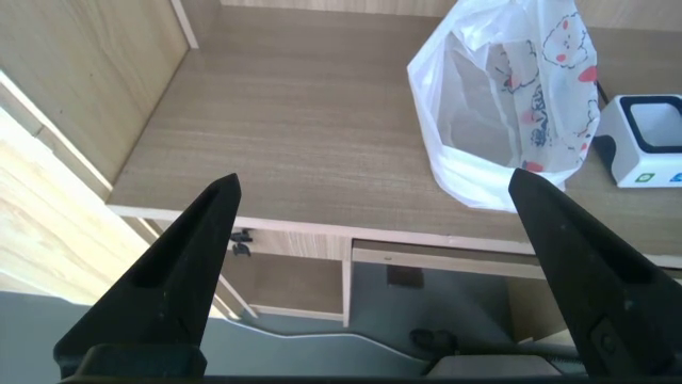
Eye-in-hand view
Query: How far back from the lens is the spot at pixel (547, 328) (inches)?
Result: I'd estimate 32.5 in.
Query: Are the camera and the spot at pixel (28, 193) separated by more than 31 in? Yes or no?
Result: no
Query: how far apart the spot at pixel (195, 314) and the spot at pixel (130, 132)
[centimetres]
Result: About 46.7 cm.
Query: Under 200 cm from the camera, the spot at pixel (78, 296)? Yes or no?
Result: yes
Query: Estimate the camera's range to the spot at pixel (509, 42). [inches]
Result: Somewhere near 21.6 in.
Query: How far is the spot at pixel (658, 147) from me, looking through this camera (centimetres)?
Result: Somewhere near 41.8 cm.
